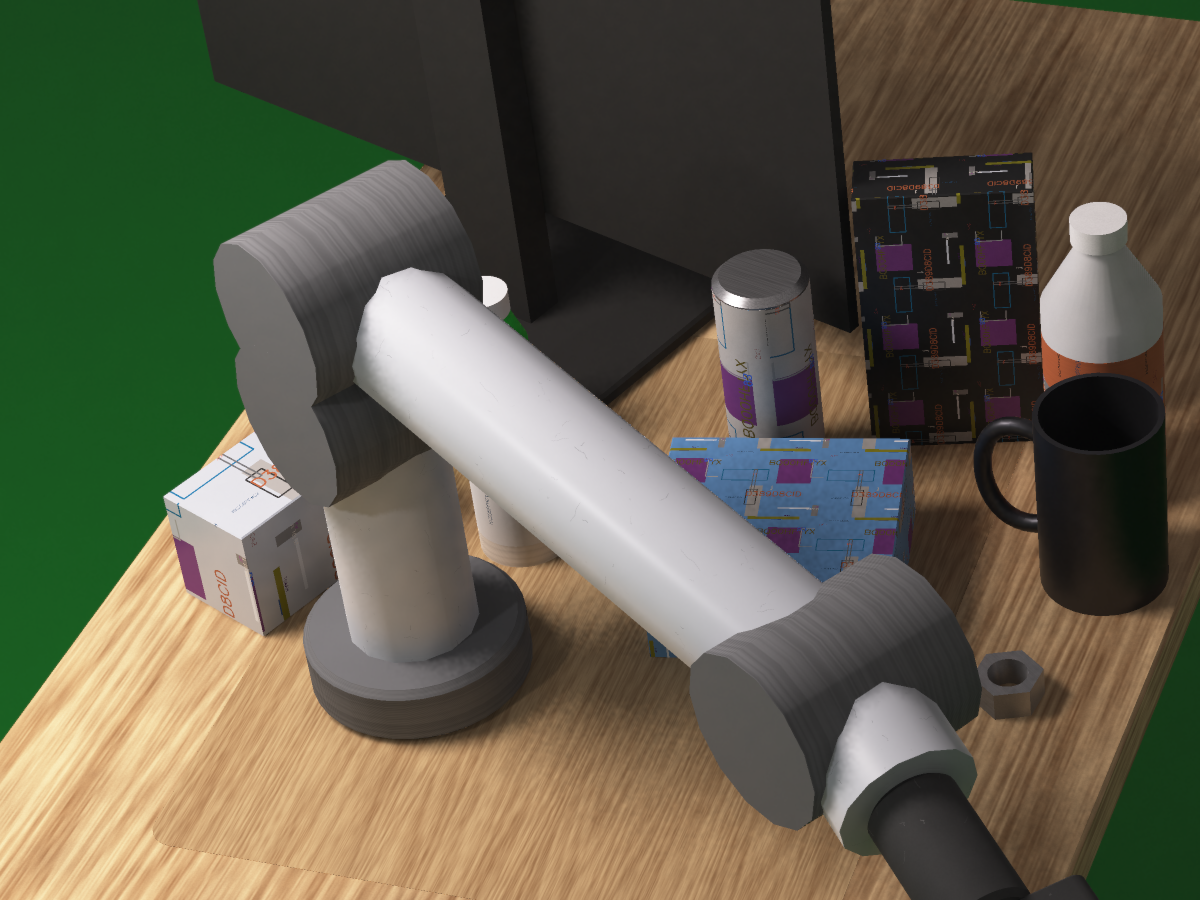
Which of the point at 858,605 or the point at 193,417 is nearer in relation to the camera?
the point at 858,605

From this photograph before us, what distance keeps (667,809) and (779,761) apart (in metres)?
0.219

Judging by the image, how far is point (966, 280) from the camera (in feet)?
6.449

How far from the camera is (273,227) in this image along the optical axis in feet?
5.749

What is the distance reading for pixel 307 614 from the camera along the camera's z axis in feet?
6.521

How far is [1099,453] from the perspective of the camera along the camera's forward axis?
184.6 centimetres

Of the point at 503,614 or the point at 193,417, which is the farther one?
the point at 193,417

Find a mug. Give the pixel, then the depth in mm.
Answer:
[1092,491], 1861 mm

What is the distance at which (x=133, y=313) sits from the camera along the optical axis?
11.139 ft

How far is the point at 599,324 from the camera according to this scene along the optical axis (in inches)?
84.56

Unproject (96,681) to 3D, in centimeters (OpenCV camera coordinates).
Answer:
(-27.2, 12.5, 196.5)

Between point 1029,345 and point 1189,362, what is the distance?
0.130 m

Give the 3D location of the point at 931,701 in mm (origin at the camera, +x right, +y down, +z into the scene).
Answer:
(149, 113, 1634)

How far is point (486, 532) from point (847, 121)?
456mm

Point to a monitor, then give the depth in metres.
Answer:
[585, 144], 2.070 metres

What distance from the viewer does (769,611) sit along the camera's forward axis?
164.6 centimetres

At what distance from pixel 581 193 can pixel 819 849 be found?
0.471 meters

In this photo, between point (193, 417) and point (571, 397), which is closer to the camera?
point (571, 397)

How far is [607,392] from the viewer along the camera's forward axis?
6.880 feet
